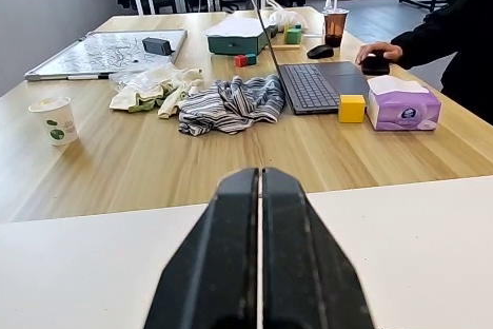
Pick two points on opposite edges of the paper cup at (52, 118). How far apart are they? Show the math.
Physical size ~ 7.7 cm
Endpoints: (48, 98), (57, 144)
Size in pixels = sqrt((57 - 48)**2 + (144 - 98)**2) = 47 px
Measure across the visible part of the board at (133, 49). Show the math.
Physical size ~ 33.9 cm
Endpoints: (50, 58), (180, 45)
Size in pixels = sqrt((180 - 50)**2 + (58 - 45)**2) = 131 px
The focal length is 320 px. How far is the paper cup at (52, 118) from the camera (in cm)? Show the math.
Distance from the camera = focal length * physical size / size in pixels = 320 * 7.7 / 47 = 52.4 cm
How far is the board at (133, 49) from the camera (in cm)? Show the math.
Distance from the camera = focal length * physical size / size in pixels = 320 * 33.9 / 131 = 82.8 cm
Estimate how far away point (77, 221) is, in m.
0.386
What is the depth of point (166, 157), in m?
0.498
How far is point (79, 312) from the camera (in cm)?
30.0
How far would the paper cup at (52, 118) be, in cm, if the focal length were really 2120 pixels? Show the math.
Distance from the camera = focal length * physical size / size in pixels = 2120 * 7.7 / 47 = 347.3 cm
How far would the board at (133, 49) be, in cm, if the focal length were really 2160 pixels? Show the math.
Distance from the camera = focal length * physical size / size in pixels = 2160 * 33.9 / 131 = 559.0 cm
